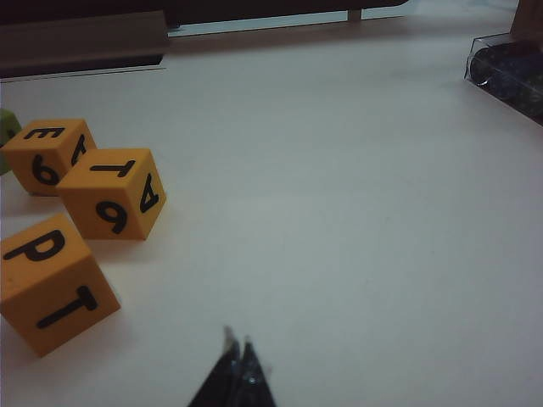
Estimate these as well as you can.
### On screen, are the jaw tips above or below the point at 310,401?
above

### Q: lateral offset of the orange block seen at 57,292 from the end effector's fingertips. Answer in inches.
4.4 inches to the left

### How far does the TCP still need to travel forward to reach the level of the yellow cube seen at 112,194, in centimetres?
about 16.4 centimetres

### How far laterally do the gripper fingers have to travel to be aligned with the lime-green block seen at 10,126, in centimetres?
25.3 centimetres to the left

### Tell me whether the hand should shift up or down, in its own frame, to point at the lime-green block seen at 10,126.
down

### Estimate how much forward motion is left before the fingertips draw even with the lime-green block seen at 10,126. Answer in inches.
about 11.3 inches

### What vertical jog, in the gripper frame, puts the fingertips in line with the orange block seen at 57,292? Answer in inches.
2.8 inches down

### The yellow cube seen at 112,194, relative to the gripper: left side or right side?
left

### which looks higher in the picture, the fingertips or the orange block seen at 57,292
the orange block seen at 57,292

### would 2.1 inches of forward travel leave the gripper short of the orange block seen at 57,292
yep

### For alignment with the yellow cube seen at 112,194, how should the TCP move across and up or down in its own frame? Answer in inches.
4.2 inches to the left, 2.1 inches down

